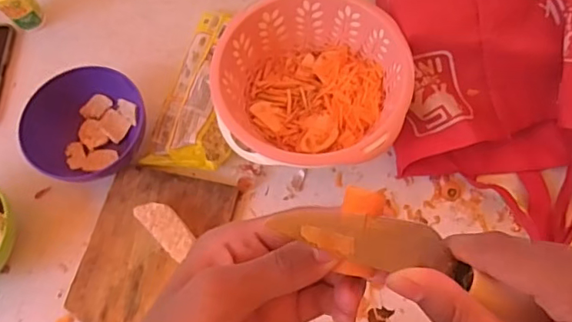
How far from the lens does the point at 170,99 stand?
0.718 metres

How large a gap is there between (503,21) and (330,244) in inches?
20.84

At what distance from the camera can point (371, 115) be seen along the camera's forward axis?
2.242 feet

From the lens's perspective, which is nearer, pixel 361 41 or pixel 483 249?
pixel 483 249

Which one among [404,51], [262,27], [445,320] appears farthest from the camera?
[262,27]

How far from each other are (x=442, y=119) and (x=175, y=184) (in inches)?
13.77

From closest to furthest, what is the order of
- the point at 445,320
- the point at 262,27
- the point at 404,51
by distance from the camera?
the point at 445,320
the point at 404,51
the point at 262,27

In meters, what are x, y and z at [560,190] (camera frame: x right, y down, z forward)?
(0.347, 0.036, 0.659)

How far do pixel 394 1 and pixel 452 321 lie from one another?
540mm

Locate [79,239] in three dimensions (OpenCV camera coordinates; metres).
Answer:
(-0.258, 0.097, 0.690)

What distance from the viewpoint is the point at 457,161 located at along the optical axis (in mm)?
688

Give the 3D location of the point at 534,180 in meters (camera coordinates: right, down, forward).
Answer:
(0.321, 0.025, 0.674)

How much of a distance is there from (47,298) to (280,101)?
1.233 ft

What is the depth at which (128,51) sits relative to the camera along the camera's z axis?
792 millimetres

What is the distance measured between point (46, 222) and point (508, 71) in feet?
2.039

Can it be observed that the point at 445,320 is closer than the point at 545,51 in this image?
Yes

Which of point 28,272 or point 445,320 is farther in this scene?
point 28,272

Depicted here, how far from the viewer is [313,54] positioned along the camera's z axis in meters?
0.738

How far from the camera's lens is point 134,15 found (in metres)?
0.817

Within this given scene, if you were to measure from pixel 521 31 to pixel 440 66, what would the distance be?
0.354ft

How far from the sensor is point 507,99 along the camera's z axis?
0.665 meters

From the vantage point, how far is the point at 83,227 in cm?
69.6

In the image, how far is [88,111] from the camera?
0.736m
